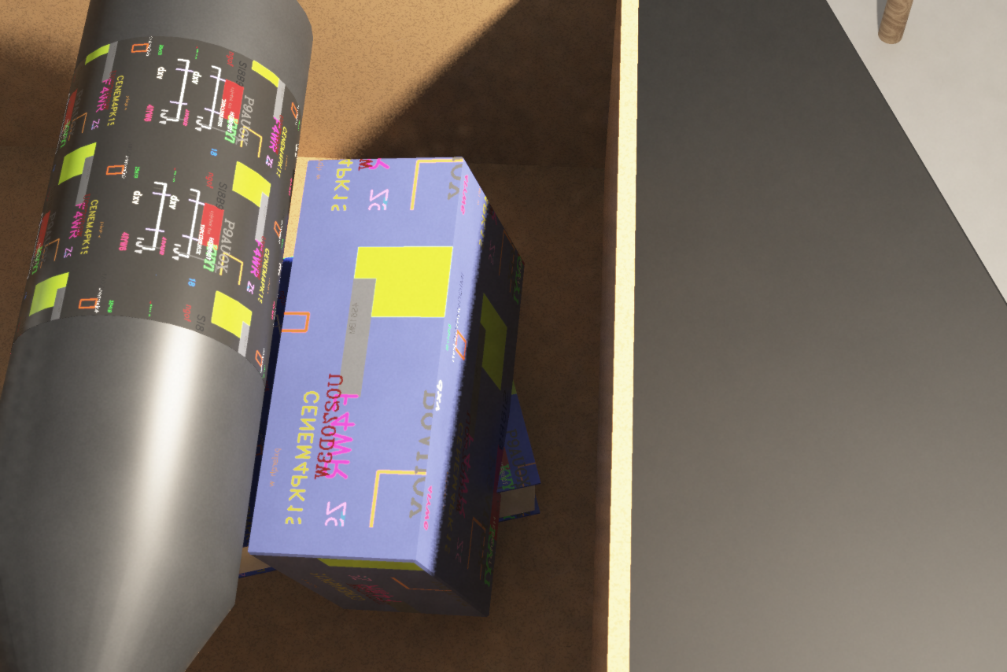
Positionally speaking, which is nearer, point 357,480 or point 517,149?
point 357,480

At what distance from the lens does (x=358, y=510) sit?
1.769ft

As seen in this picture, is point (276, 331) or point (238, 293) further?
point (276, 331)

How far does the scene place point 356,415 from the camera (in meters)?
0.552

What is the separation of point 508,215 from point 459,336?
167 millimetres

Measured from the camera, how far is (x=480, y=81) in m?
0.696

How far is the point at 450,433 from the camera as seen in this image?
1.854 feet

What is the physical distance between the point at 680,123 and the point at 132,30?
0.942 feet

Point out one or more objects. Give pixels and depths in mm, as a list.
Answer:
- box [392, 389]: 552 mm

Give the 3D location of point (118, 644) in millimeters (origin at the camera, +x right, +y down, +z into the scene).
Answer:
(-118, 95, 487)

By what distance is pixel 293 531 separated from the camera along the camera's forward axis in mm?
542

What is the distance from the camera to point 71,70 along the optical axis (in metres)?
0.705

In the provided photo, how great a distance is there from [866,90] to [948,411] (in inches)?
6.99

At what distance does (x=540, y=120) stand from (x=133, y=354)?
10.45 inches

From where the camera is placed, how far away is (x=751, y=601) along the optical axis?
2.086ft

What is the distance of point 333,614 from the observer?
2.073ft

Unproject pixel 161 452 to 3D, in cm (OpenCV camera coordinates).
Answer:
(-10.8, 3.7, 50.3)

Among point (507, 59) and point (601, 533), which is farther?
point (507, 59)
